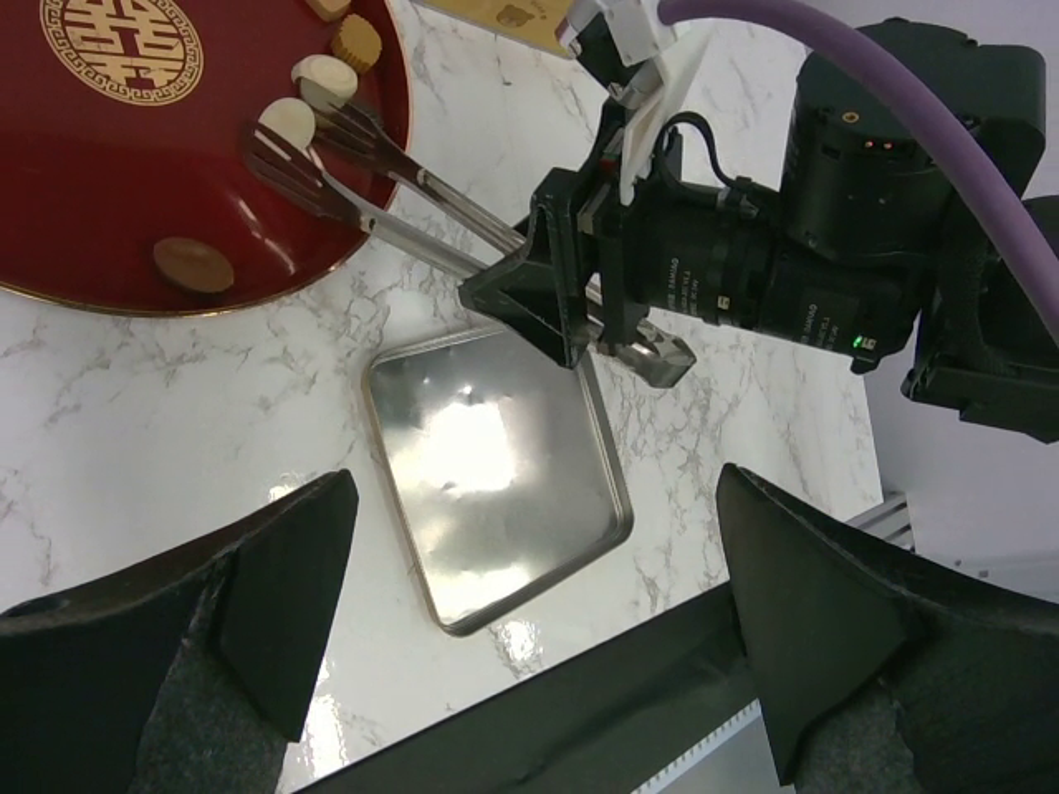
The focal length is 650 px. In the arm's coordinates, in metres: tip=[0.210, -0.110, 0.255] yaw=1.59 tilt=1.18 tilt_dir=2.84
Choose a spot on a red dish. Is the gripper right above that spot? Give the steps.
Red dish: pixel (129, 95)
Going straight down, the gripper lands at: (250, 504)
Gap right in the picture ≈ -0.077 m
Gap up in the picture ≈ 0.204 m
Picture right, in the arm's axes = (cos(yaw), sin(yaw)) = (cos(1.59), sin(1.59)) = (-0.019, 1.000)
Picture up, in the arm's axes = (-sin(yaw), cos(yaw)) = (-1.000, -0.019)
Move = gap right · picture right + gap up · picture up = -0.077 · (-0.019, 1.000) + 0.204 · (-1.000, -0.019) = (-0.203, -0.081) m
New position = tip + move = (0.210, -0.110) + (-0.203, -0.081) = (0.007, -0.191) m
Distance to move = √((-0.203)² + (-0.081)²) = 0.219 m
Lined up (within 0.02 m)? 0.219 ≥ 0.02, so no
